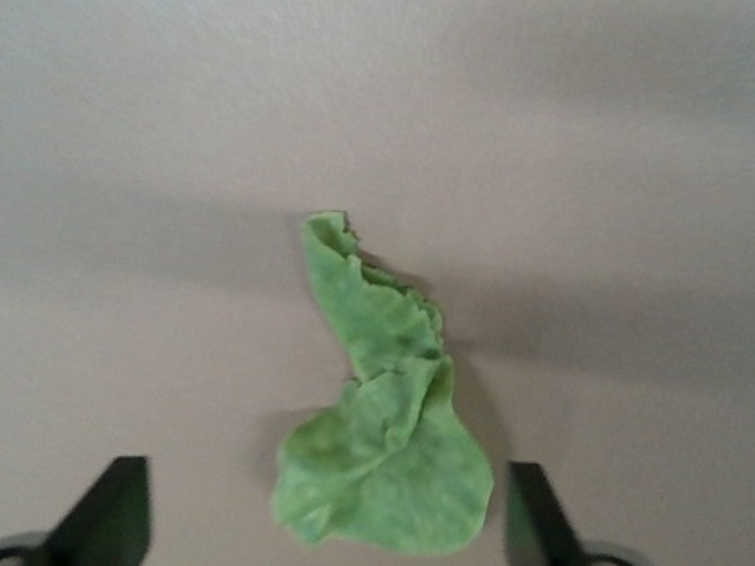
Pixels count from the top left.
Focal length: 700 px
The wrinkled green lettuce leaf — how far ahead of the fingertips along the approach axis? approximately 12.8 centimeters
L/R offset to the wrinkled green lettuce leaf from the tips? right by 1.6 centimeters
